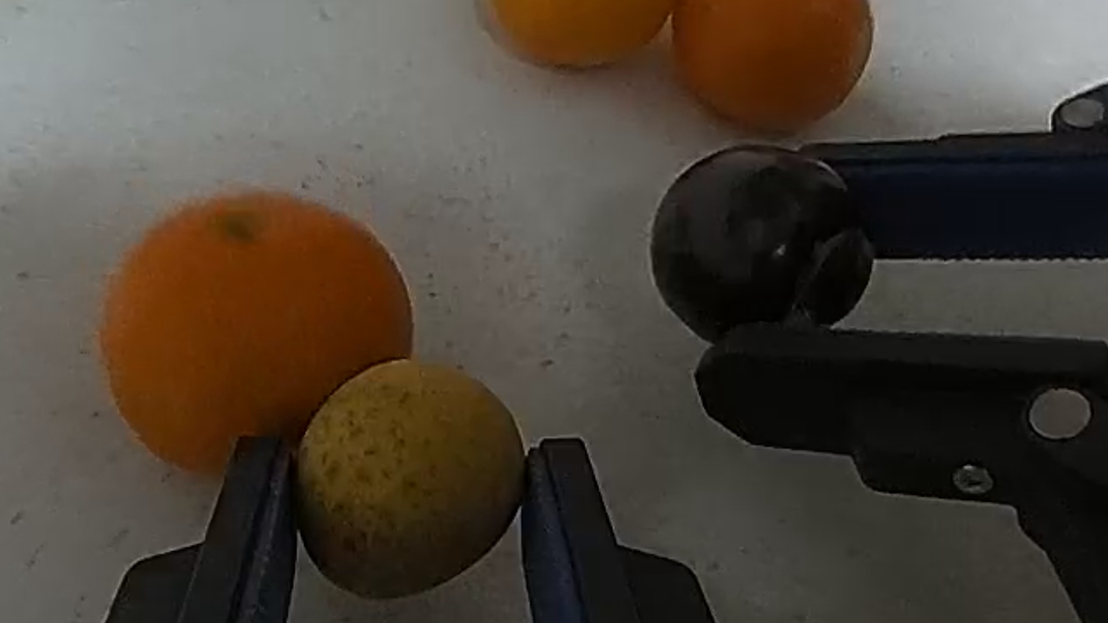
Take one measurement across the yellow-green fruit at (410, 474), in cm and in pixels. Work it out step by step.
Real size ≈ 2.7 cm
Endpoints: (410, 359), (410, 596)
Apparent size = 596 - 359 = 237 px
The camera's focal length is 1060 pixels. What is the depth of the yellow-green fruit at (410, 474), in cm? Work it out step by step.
Depth = focal length · real size / apparent size = 1060 · 2.7 / 237 = 12.1 cm
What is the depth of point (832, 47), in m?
0.188
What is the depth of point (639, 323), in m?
0.174
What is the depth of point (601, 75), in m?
0.211
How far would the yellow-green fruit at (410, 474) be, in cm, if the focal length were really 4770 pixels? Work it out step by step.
Depth = focal length · real size / apparent size = 4770 · 2.7 / 237 = 54.3 cm
